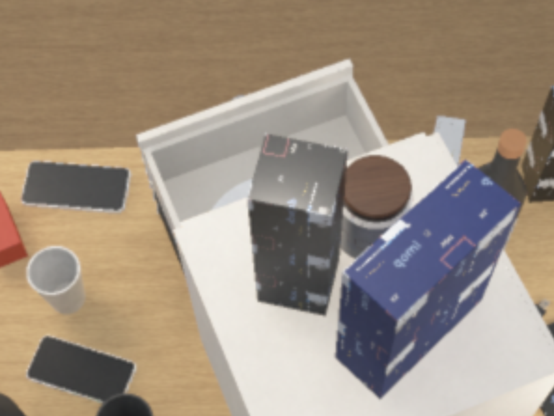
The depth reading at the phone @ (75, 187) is 1.51 m.
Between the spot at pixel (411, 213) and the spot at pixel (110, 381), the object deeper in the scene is the spot at pixel (110, 381).
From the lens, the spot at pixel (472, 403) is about 1.00 m away.
